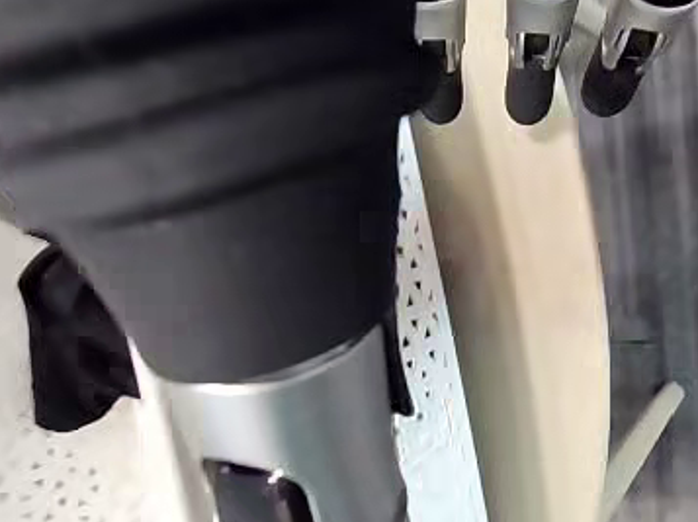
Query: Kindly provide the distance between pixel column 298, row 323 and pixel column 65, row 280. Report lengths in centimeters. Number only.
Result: 30.2
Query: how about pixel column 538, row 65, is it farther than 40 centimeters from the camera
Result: nope
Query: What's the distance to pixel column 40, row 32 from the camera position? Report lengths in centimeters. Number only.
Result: 4.7
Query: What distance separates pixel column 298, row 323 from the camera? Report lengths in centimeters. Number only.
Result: 5.8
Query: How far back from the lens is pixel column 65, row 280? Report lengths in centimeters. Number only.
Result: 32.7
